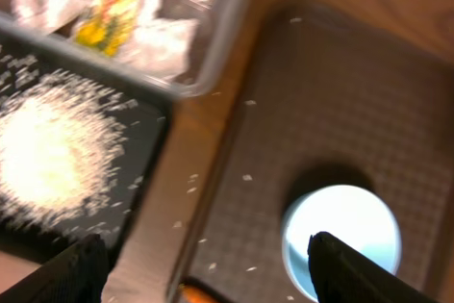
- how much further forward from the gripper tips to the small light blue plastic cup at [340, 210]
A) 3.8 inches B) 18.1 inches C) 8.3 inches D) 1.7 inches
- C)
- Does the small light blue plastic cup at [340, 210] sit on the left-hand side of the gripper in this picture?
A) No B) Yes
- A)
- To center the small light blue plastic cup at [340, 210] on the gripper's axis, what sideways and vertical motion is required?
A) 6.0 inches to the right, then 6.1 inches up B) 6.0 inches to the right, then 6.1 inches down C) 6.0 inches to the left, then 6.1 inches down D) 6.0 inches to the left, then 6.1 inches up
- B)
